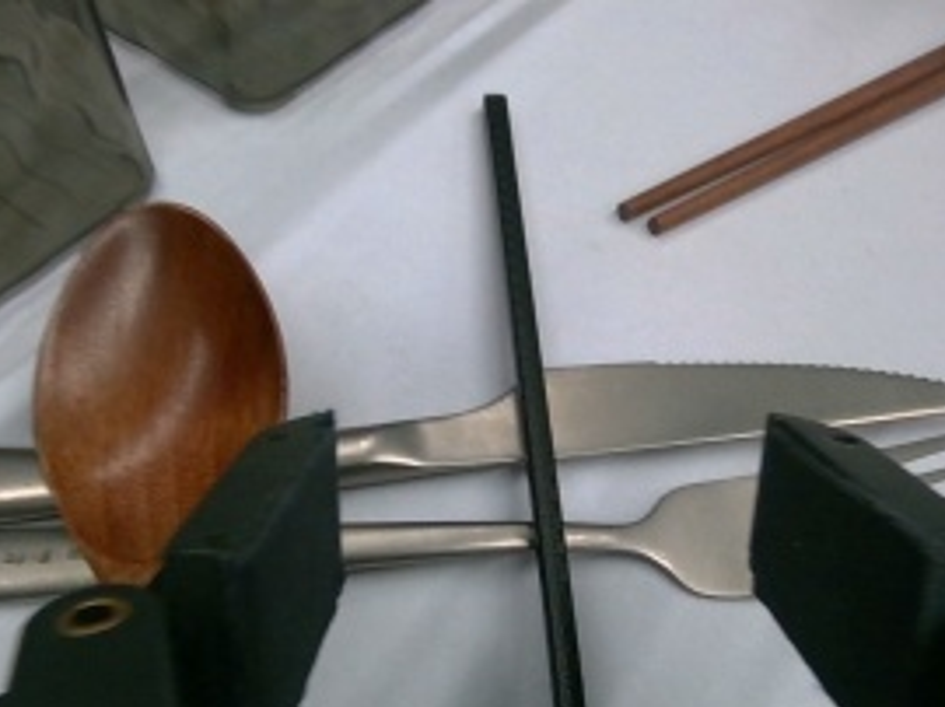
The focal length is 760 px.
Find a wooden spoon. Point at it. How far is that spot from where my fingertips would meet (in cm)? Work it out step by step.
Where the fingertips would meet: at (547, 470), depth ≈ 11.4 cm
Wooden spoon: at (159, 376), depth ≈ 13.5 cm
Forward = object depth - fingertip depth = 13.5 - 11.4 = 2.1 cm
Right of the fingertips ≈ -6.7 cm
Down from the fingertips ≈ -1.5 cm
Total distance = √(forward² + right² + down²) = √(2.1² + (-6.7)² + (-1.5)²) = 7.2 cm
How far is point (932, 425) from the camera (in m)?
0.160
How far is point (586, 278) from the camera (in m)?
0.175
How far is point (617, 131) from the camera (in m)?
0.202
